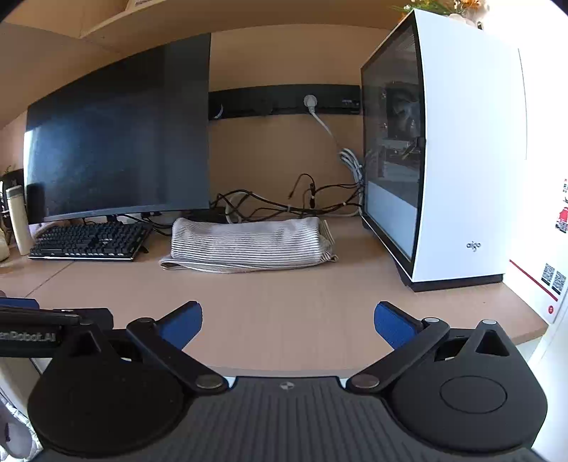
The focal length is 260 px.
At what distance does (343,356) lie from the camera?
0.841 feet

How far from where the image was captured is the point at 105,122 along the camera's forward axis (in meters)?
0.481

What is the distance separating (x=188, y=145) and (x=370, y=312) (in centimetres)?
46.5

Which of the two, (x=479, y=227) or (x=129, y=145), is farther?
(x=129, y=145)

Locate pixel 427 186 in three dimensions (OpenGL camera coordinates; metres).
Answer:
(0.181, 0.071, -0.303)

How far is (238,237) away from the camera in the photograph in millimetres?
454

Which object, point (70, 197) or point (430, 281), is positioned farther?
point (70, 197)

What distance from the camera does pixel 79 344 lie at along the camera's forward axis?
62 millimetres

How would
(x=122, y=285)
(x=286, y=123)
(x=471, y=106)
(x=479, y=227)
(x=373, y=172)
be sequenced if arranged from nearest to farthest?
(x=471, y=106), (x=479, y=227), (x=122, y=285), (x=373, y=172), (x=286, y=123)

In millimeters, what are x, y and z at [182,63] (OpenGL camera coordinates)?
(-230, 387, -447)

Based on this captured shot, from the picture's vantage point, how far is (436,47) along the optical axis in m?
0.231

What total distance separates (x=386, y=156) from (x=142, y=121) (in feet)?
1.734

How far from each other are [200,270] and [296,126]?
0.454 metres

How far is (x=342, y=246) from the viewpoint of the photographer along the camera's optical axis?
541 mm

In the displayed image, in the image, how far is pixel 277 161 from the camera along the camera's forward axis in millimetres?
691

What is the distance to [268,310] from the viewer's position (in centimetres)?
34.1

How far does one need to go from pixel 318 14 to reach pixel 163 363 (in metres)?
0.773

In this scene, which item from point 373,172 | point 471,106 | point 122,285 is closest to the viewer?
point 471,106

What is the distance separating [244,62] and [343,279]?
0.622 m

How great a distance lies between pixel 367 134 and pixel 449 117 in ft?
1.039

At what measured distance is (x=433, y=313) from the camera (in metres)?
0.306

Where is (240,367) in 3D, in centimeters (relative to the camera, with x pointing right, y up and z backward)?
(-4.9, -13.1, -24.9)

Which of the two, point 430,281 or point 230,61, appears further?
point 230,61
